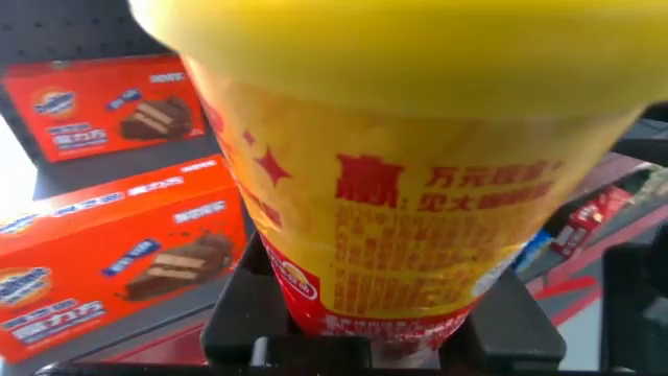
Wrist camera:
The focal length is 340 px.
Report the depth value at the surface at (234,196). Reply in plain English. The range from the camera to the surface at (234,196) is 263 millimetres.
